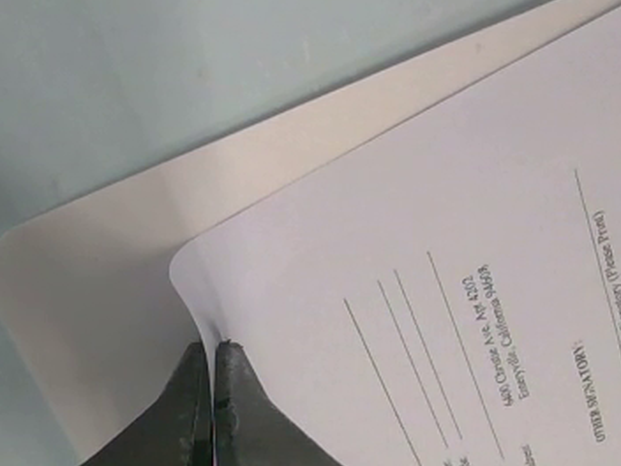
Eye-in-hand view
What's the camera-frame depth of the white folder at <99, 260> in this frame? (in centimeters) 13cm
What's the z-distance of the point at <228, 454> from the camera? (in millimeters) 84mm
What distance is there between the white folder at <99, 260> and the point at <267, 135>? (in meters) 0.04m
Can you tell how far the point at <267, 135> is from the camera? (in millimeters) 135mm
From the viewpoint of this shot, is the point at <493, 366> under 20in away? Yes
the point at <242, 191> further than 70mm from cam Yes
